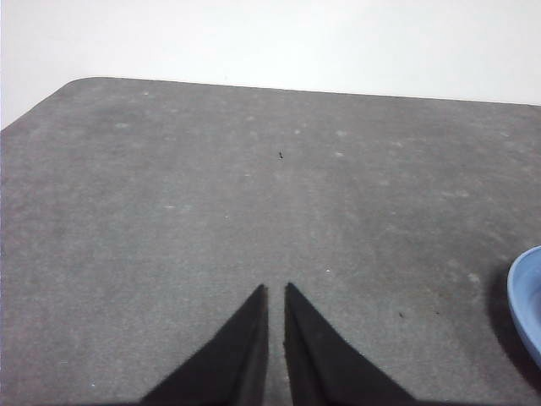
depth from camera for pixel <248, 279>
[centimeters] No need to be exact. About 29 cm from the camera.
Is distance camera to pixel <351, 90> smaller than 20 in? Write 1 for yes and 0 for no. 0
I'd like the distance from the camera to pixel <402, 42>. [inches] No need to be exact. Looks like 27 in.
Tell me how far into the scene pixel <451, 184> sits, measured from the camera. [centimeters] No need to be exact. It's 45 cm away.
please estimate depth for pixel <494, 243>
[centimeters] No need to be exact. Somewhere near 36 cm.
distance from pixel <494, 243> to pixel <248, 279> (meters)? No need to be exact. They're about 0.24 m apart.
